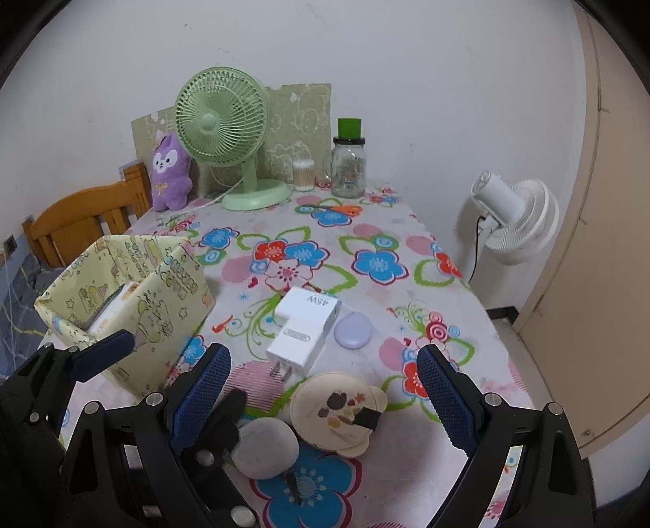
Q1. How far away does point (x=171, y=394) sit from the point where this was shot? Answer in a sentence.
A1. It's roughly 70 millimeters from the lens.

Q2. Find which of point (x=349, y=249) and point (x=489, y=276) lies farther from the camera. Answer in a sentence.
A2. It's point (x=489, y=276).

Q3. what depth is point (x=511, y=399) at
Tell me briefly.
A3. About 176 millimeters from the camera.

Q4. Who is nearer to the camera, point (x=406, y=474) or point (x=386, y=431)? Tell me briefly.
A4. Looks like point (x=406, y=474).

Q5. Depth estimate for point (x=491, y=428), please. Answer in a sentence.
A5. I'd estimate 51 millimeters.

